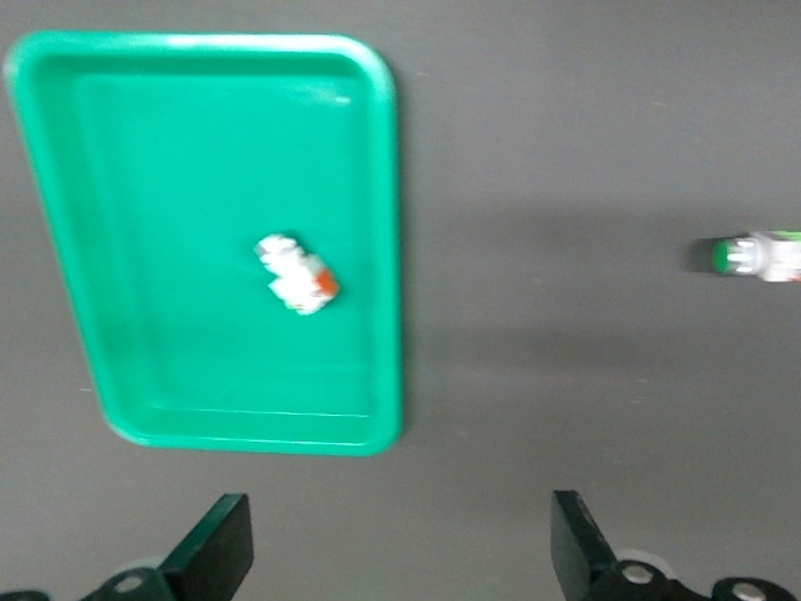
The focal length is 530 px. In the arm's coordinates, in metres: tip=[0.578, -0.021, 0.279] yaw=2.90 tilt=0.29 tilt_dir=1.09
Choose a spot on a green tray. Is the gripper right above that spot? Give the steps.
Green tray: at (177, 201)
Where the gripper would land: (446, 280)
Error right in the image ≈ -0.212 m
Error up in the image ≈ 0.068 m
Image right, in the arm's axes = (cos(yaw), sin(yaw)) = (cos(2.90), sin(2.90)) = (-0.971, 0.239)
Image up, in the arm's axes = (-sin(yaw), cos(yaw)) = (-0.239, -0.971)
Move = error right * image right + error up * image up = -0.212 * (-0.971, 0.239) + 0.068 * (-0.239, -0.971) = (0.190, -0.117) m
Target = tip + move = (0.578, -0.021) + (0.190, -0.117) = (0.768, -0.138) m
Distance to move = sqrt(0.190^2 + (-0.117)^2) = 0.223 m
Lined up (within 0.02 m)? 0.223 >= 0.02, so no
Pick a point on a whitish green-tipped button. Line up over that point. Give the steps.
Whitish green-tipped button: at (766, 255)
Where the gripper would land: (446, 280)
Error right in the image ≈ 0.234 m
Error up in the image ≈ 0.027 m
Image right, in the arm's axes = (cos(yaw), sin(yaw)) = (cos(2.90), sin(2.90)) = (-0.971, 0.239)
Image up, in the arm's axes = (-sin(yaw), cos(yaw)) = (-0.239, -0.971)
Move = error right * image right + error up * image up = 0.234 * (-0.971, 0.239) + 0.027 * (-0.239, -0.971) = (-0.234, 0.030) m
Target = tip + move = (0.578, -0.021) + (-0.234, 0.030) = (0.344, 0.009) m
Distance to move = sqrt((-0.234)^2 + 0.030^2) = 0.236 m
Lined up already (within 0.02 m)? 0.236 >= 0.02, so no
